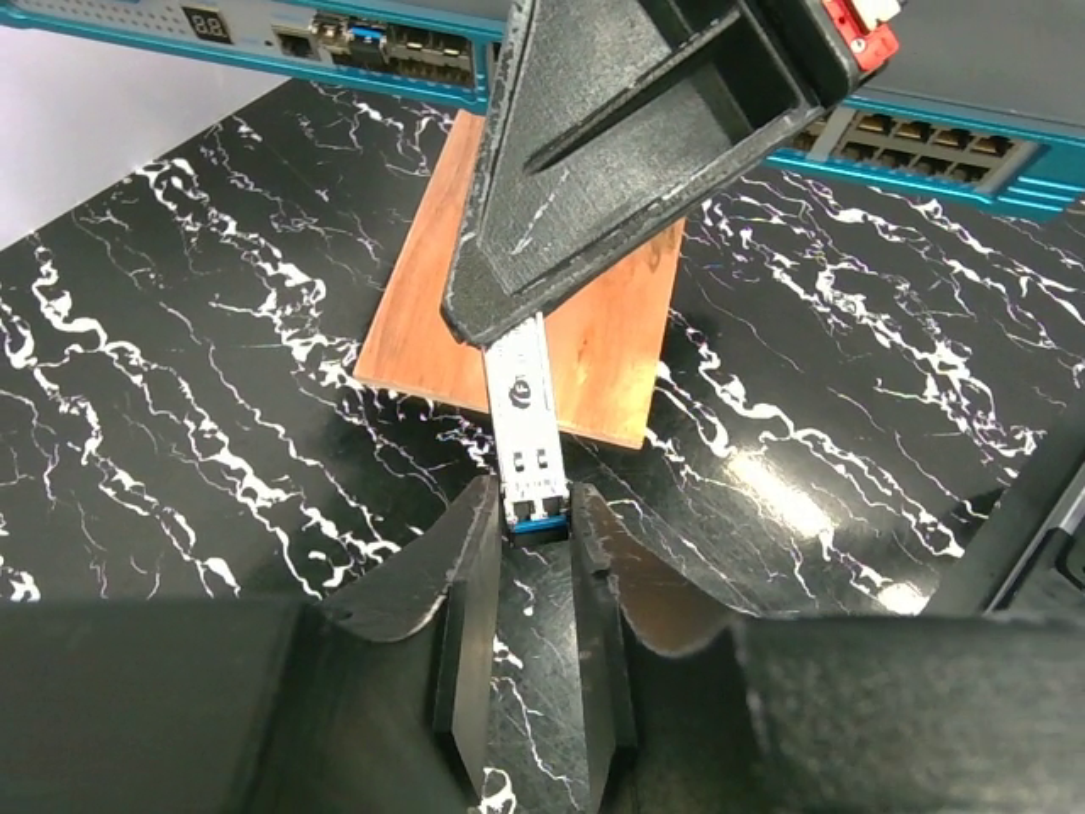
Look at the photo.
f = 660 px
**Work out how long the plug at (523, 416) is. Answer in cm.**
around 4.3cm

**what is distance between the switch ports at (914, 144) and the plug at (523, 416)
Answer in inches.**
around 7.9in

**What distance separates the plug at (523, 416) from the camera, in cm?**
around 13.9cm

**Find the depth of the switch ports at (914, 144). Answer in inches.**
around 9.5in

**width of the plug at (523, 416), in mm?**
around 13mm

